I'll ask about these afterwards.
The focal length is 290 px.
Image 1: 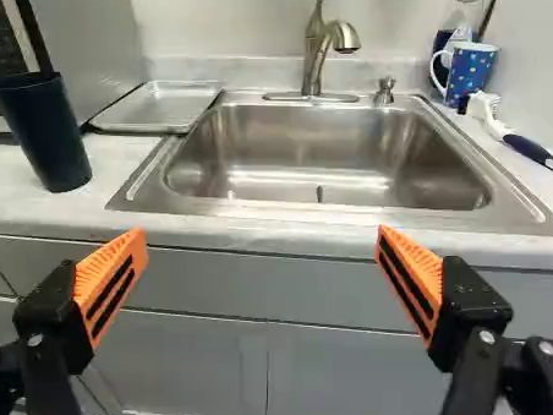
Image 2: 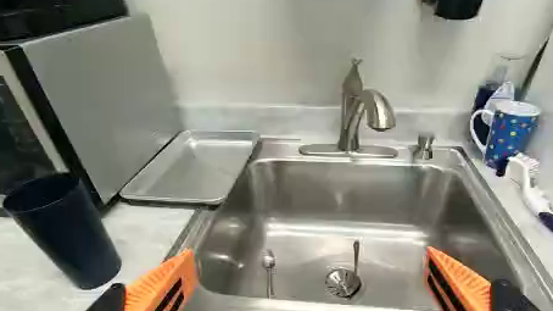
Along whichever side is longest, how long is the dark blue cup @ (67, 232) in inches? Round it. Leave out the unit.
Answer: 7
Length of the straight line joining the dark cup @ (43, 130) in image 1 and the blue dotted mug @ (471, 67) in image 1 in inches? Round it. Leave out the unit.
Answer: 34
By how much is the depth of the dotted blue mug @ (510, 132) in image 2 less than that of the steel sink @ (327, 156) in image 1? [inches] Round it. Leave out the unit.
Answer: 6
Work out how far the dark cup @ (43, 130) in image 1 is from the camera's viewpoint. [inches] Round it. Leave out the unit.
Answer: 16
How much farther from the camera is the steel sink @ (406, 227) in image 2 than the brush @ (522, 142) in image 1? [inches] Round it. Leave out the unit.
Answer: 11
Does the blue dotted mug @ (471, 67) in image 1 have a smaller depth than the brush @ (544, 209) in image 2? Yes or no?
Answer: No
